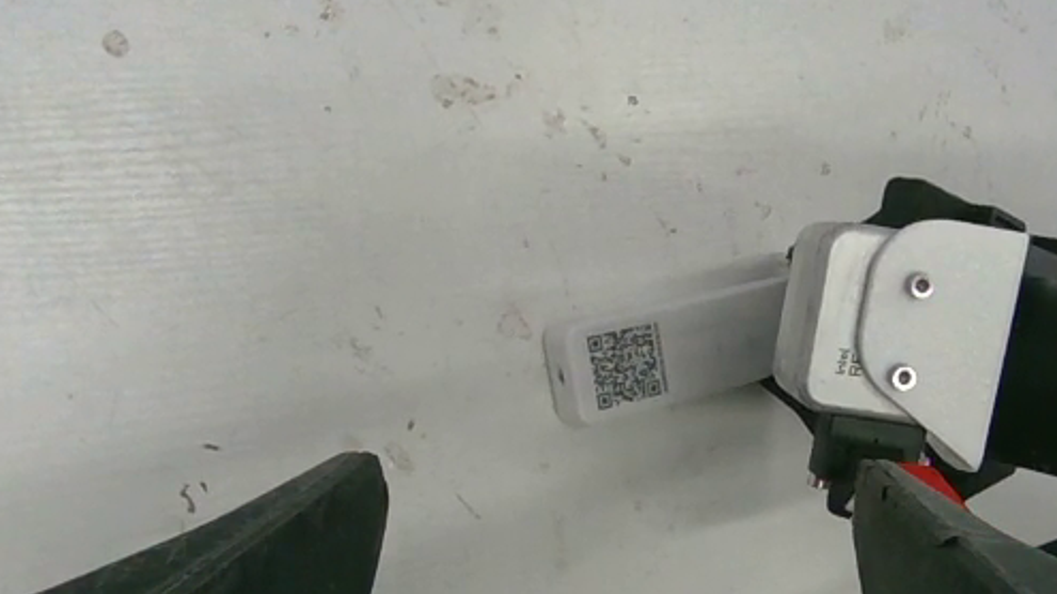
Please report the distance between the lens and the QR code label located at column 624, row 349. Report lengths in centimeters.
Roughly 32.0cm.
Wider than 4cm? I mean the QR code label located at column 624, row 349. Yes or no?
No.
